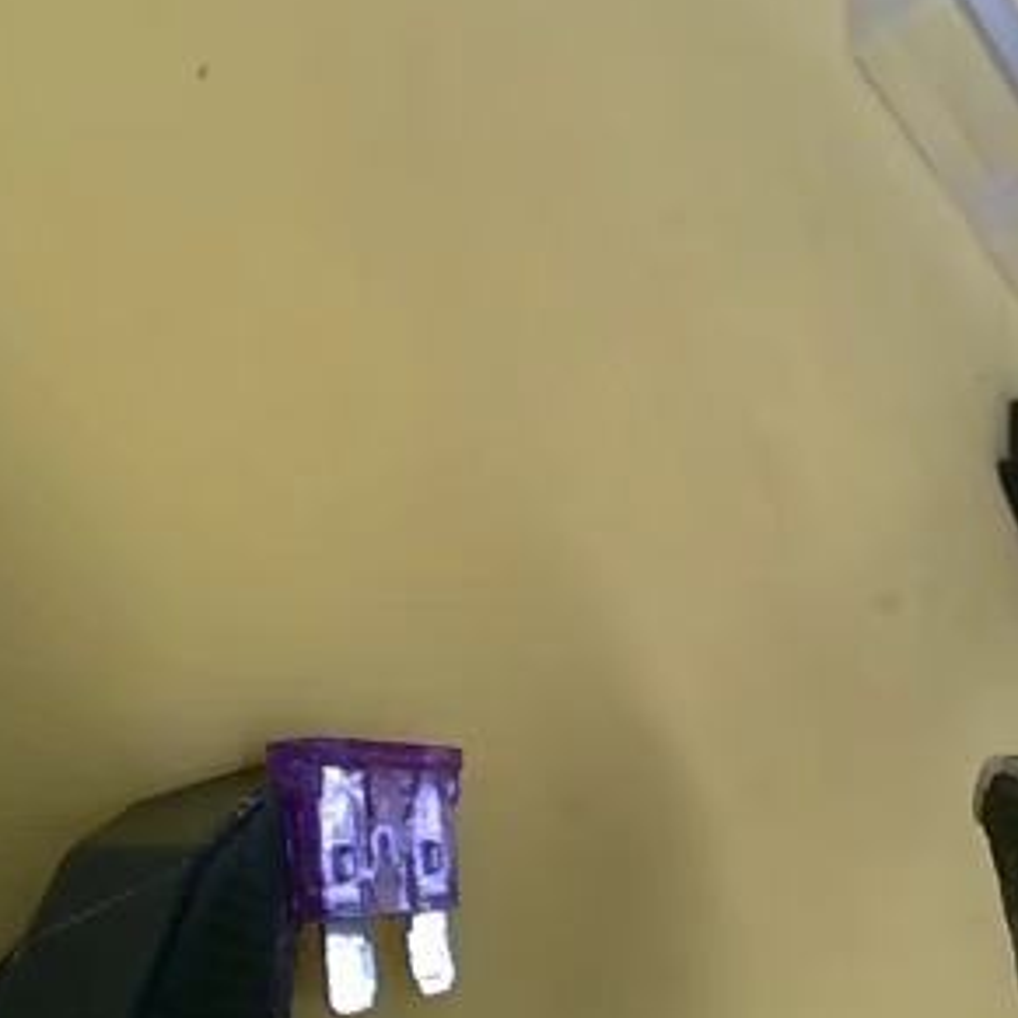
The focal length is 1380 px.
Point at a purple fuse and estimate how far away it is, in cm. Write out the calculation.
Position in the image: (362, 830)
Edge pixels: (363, 739), (363, 1009)
Apparent span = 1009 − 739 = 270 px
True span ≈ 1.9 cm
Depth = focal length × true span / apparent span = 1380 × 1.9 / 270 = 9.7 cm
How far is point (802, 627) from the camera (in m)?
0.166
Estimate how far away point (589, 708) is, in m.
0.127
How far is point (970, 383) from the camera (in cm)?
26.2
